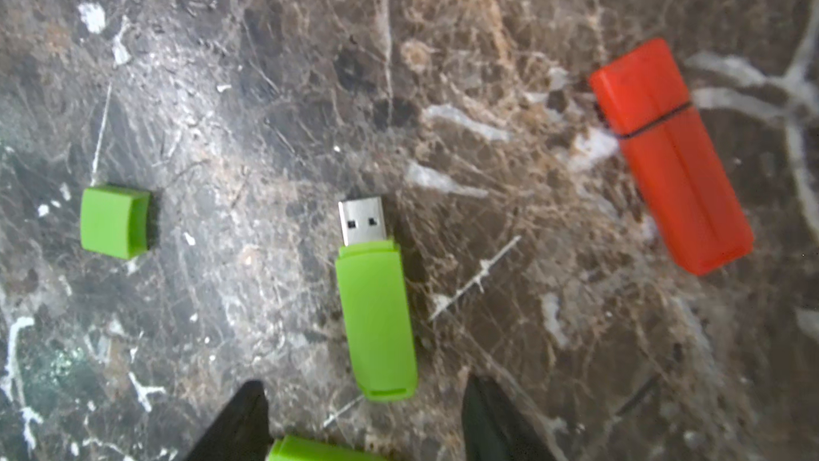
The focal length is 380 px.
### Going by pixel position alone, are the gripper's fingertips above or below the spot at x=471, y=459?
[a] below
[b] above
b

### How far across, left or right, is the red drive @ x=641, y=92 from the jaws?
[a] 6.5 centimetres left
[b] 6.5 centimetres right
b

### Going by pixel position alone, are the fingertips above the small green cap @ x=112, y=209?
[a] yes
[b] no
b

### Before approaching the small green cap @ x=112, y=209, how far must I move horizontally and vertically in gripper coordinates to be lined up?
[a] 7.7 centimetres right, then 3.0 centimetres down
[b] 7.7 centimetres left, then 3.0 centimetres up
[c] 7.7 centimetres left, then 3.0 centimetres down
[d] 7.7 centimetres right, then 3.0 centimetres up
b

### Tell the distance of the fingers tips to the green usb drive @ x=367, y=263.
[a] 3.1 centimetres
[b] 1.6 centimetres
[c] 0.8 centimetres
a

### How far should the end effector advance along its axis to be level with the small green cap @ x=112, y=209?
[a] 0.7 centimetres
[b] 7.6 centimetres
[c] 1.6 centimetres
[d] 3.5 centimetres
d

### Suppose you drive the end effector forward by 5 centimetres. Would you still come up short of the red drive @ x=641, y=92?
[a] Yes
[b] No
b

